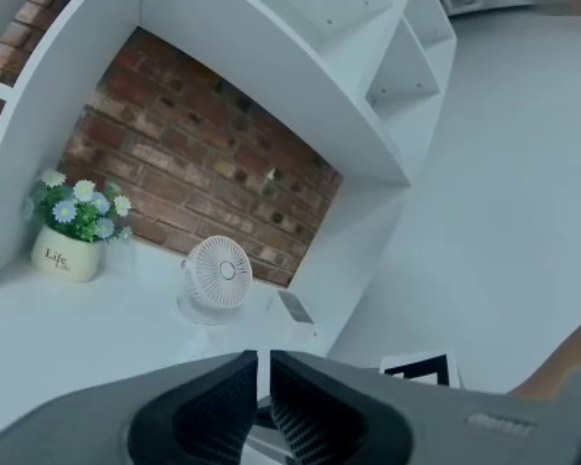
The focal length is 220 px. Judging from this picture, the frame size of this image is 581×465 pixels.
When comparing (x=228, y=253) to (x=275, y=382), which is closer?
(x=275, y=382)

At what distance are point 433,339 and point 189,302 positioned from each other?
76.4cm

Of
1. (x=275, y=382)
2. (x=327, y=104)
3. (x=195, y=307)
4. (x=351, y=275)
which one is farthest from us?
(x=351, y=275)

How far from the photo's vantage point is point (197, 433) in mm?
55

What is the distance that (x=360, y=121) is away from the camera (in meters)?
0.408

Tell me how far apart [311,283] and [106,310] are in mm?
542

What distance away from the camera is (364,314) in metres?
0.852

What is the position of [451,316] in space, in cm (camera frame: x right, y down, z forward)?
(53.9, 27.1, 62.8)

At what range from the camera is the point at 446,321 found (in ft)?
2.072

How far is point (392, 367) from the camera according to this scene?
0.154m

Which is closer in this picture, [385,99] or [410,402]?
[410,402]

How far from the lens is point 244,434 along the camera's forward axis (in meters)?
0.085

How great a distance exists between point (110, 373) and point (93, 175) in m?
0.437

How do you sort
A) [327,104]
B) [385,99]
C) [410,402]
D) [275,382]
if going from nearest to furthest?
[410,402] → [275,382] → [327,104] → [385,99]

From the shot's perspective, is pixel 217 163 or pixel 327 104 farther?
pixel 217 163

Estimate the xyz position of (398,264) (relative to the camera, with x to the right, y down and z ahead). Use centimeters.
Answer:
(42.7, 12.4, 83.1)

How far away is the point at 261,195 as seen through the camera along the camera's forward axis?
26.01 inches

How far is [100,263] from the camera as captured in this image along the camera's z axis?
37.9cm

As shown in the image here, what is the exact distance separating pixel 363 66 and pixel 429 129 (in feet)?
1.002

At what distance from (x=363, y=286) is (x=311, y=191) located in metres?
0.369

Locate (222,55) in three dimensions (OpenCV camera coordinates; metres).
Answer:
(-0.128, -0.356, 0.364)

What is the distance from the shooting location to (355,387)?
68 mm

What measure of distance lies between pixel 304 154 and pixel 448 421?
728 mm
